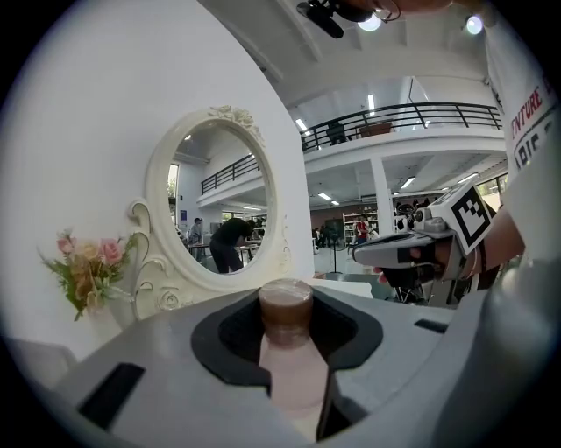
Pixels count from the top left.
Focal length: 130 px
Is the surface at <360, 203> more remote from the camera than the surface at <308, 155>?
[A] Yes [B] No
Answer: [A]
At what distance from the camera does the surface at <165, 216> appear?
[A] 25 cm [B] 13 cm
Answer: [A]
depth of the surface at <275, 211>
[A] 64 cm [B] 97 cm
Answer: [A]
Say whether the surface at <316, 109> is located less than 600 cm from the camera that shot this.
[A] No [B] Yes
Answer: [B]
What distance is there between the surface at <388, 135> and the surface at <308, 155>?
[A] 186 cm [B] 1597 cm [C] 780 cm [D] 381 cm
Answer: [A]
